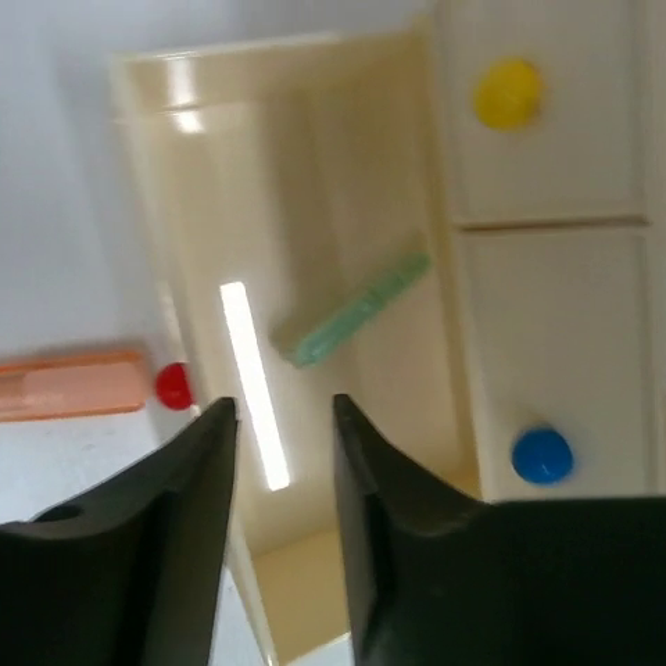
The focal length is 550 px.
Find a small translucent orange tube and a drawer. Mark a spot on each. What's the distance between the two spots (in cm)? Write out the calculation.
Small translucent orange tube: pixel (108, 382), depth ≈ 23.0 cm
Drawer: pixel (558, 353), depth ≈ 16.6 cm
Difference in the image plane ≈ 16.0 cm
Depth difference = 23.0 - 16.6 = 6.4 cm
Straight-line distance = sqrt(difference in the image plane^2 + depth difference^2) = sqrt(16.0^2 + 6.4^2) = 17.2 cm
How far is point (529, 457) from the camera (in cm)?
17.6
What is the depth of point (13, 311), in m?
0.224
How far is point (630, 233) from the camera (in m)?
0.132
